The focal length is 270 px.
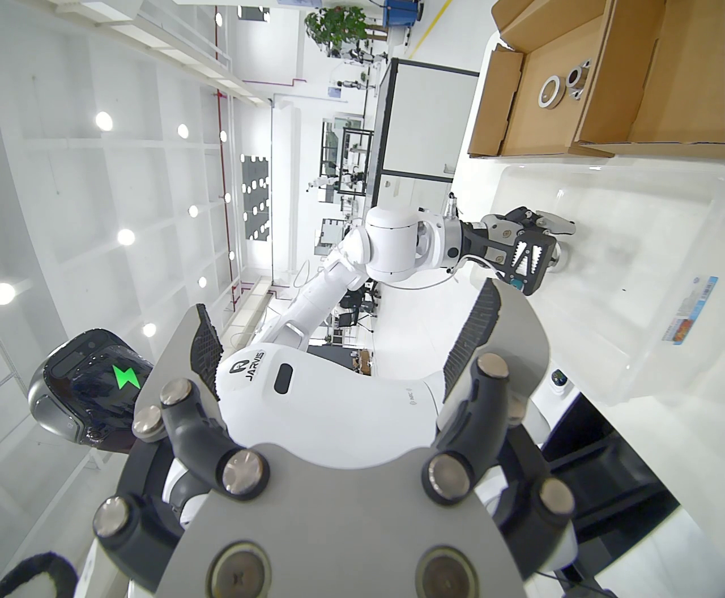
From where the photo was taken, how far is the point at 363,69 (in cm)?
512.3

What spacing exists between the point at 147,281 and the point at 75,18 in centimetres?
339.2

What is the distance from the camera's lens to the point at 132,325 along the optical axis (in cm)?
413.7

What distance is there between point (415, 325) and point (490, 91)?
9.862 feet

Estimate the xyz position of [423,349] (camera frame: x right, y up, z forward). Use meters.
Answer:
(0.860, -0.662, 3.051)

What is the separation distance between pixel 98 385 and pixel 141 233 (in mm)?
4706

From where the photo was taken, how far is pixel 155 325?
4.58 m

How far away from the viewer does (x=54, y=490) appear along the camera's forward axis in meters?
3.15

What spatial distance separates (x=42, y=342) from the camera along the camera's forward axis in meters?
2.85

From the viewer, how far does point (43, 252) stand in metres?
2.83

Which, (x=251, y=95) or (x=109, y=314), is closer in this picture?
(x=109, y=314)

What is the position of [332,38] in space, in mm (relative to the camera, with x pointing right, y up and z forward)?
(-196, 3975, 4088)

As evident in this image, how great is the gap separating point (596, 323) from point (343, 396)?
1.245 ft

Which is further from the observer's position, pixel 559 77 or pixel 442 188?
pixel 442 188

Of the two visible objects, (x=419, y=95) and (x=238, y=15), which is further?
(x=238, y=15)

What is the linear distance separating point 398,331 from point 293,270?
3.83m

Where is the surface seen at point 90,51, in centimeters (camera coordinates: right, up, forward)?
(-309.1, 292.4, 299.5)

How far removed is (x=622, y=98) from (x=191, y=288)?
6.18 metres

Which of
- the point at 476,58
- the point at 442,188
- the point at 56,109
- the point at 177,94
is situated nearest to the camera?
the point at 442,188

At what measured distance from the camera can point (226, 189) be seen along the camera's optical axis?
6.22 m

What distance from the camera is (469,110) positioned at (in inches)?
36.93

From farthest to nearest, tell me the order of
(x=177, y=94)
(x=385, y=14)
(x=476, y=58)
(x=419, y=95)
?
(x=177, y=94), (x=385, y=14), (x=476, y=58), (x=419, y=95)

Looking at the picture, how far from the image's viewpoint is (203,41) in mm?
4629
